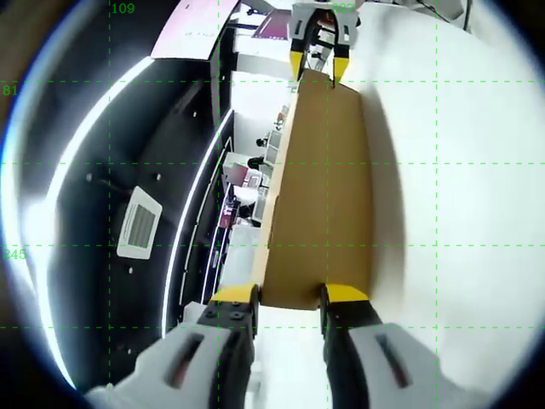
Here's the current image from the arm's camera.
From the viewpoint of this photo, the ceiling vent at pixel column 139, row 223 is 1.91 m away.
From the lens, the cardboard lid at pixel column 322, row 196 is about 0.15 m away.
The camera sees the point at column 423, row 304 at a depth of 0.08 m.
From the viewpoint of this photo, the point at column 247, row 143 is 6.19 m away.
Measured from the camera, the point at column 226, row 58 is 3.46 m away.
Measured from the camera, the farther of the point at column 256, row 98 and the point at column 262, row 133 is the point at column 262, row 133.
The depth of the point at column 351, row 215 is 0.15 m.
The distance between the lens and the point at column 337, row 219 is 0.15 m.
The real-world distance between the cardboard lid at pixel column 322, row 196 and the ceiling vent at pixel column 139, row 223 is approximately 2.75 m.
